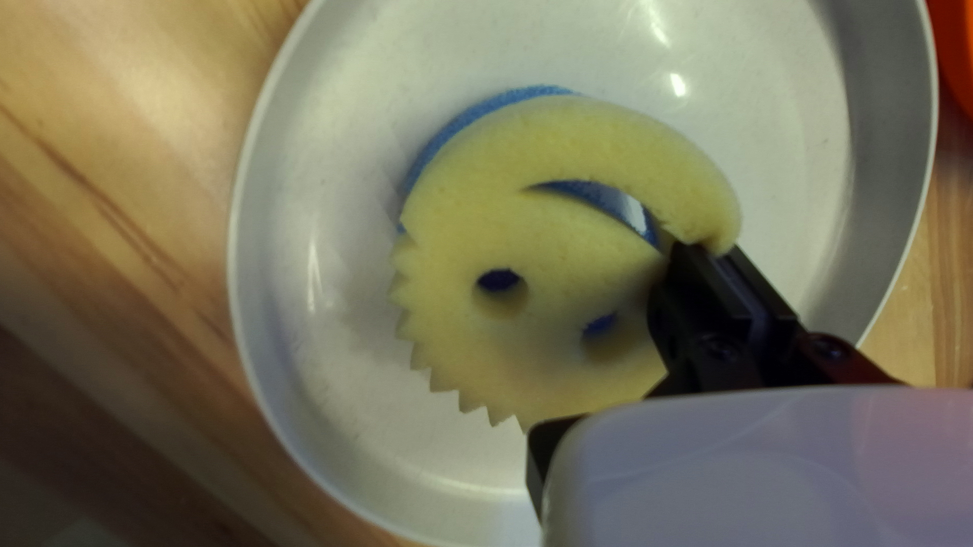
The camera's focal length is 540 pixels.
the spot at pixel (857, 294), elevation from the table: 1.6 centimeters
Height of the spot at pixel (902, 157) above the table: 1.8 centimeters
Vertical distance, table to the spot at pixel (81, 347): 0.0 centimeters
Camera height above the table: 17.1 centimeters
